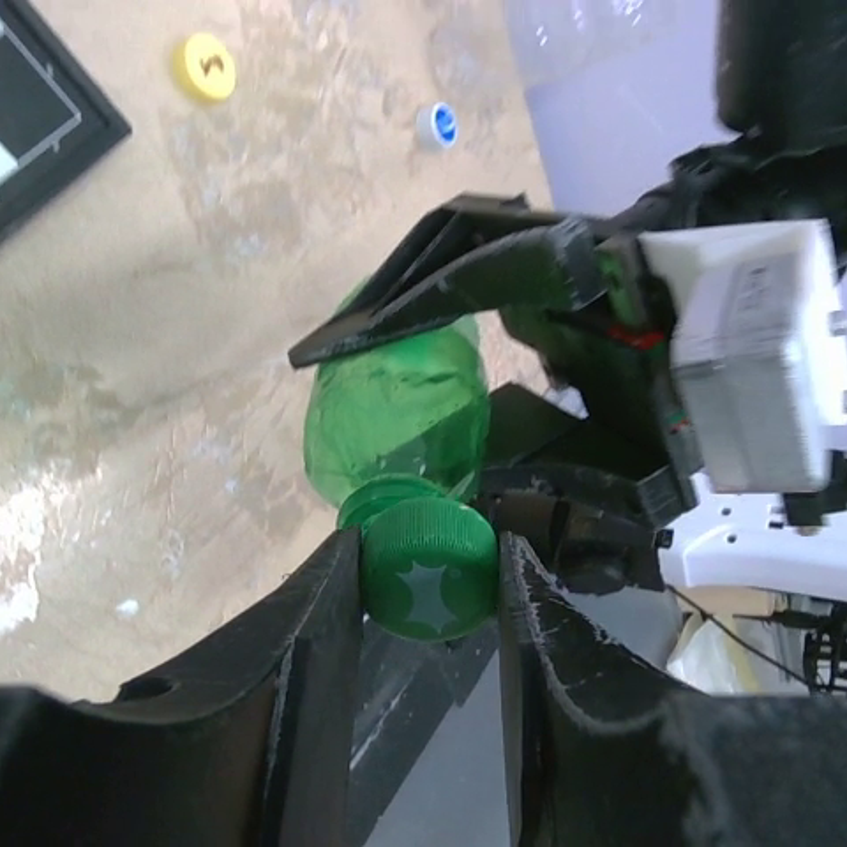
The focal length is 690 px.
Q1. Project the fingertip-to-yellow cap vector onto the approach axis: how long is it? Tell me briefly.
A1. 11.1 inches from the fingertips.

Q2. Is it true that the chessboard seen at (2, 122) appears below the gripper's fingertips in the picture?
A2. No.

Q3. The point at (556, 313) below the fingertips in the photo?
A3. No.

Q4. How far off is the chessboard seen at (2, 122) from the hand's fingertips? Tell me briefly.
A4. 9.5 inches in a straight line.

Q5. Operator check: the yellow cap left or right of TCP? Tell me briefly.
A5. Hmm, left.

